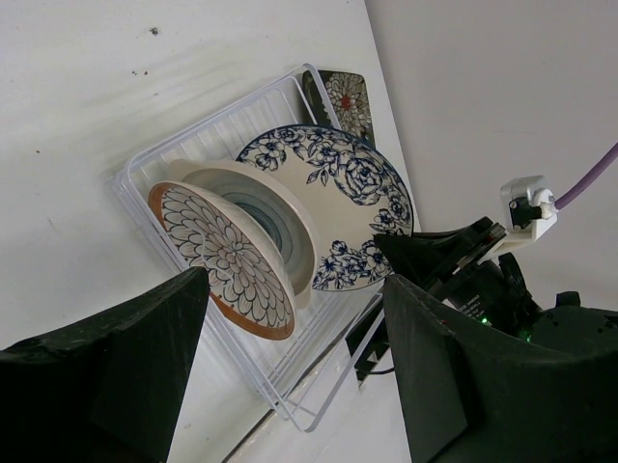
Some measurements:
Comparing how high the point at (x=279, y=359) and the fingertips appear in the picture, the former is lower.
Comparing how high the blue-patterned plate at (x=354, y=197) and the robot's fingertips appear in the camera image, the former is higher.
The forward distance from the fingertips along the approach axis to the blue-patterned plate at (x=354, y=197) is 0.21 m.
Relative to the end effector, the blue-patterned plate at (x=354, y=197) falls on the right.
